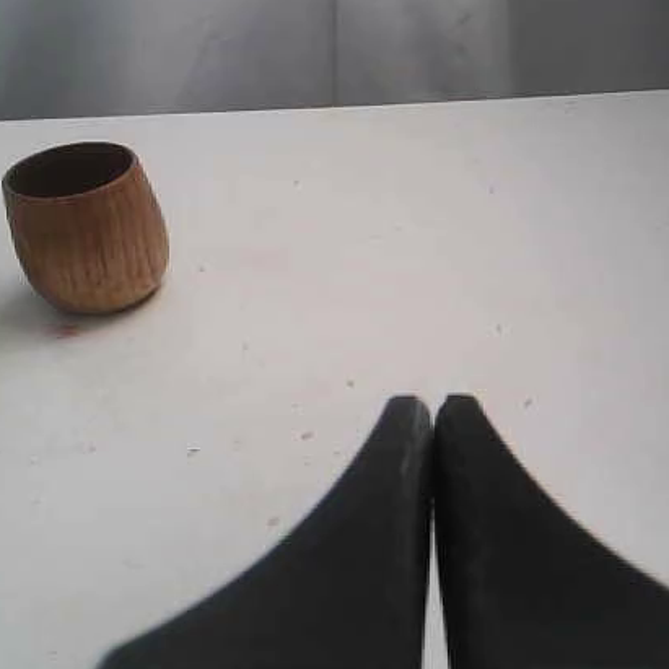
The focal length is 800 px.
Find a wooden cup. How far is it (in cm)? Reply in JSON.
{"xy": [87, 225], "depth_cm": 39.9}
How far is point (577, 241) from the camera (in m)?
0.493
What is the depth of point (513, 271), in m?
0.468
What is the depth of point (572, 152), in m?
0.596
